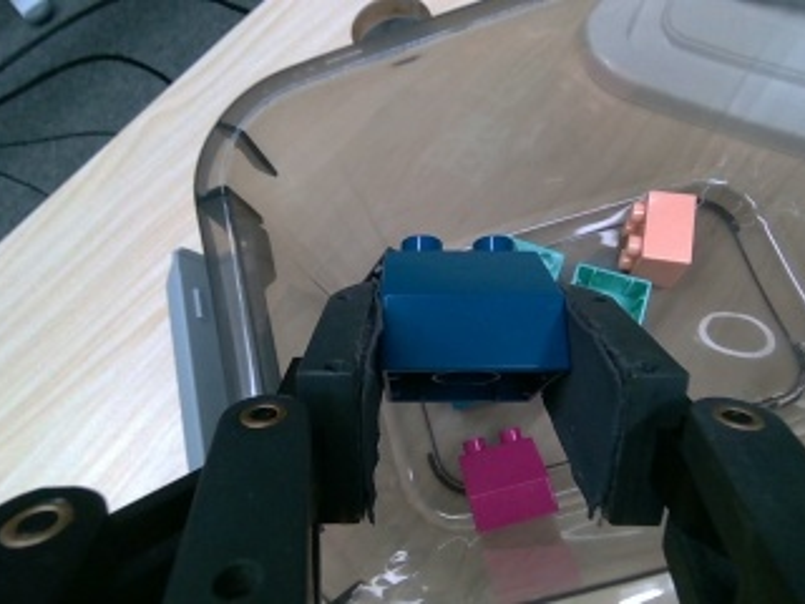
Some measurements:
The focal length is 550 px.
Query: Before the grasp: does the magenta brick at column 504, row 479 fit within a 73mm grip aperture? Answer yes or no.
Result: yes
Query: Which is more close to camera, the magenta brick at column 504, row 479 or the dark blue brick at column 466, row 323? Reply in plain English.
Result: In the comparison between the magenta brick at column 504, row 479 and the dark blue brick at column 466, row 323, the closer to the camera is the dark blue brick.
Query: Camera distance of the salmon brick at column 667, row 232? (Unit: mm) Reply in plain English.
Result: The depth of the salmon brick at column 667, row 232 is 230mm.
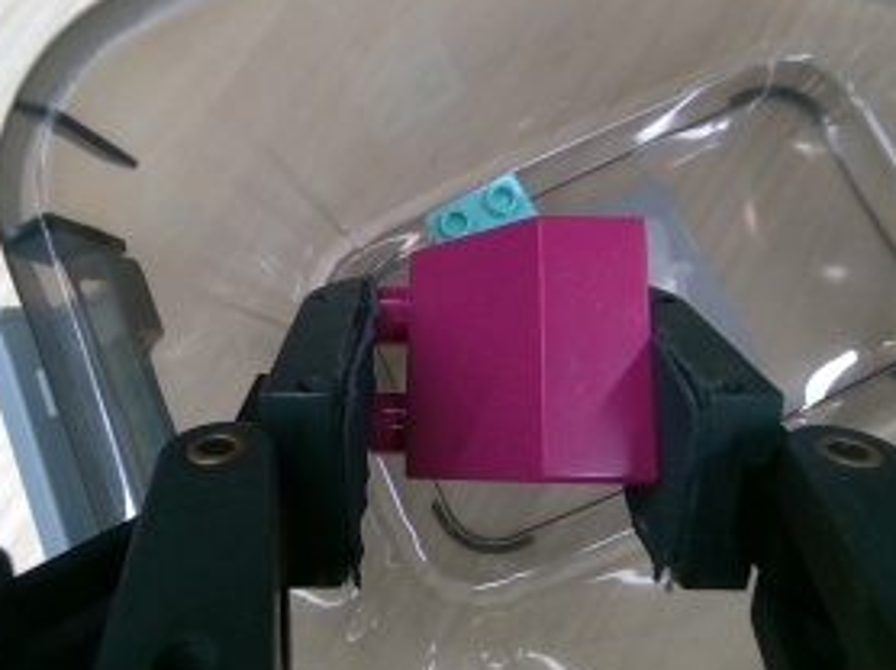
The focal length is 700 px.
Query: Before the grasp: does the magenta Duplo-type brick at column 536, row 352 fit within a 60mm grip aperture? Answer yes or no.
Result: yes
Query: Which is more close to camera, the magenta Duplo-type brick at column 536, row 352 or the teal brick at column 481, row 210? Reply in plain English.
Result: In the comparison between the magenta Duplo-type brick at column 536, row 352 and the teal brick at column 481, row 210, the closer to the camera is the magenta Duplo-type brick.
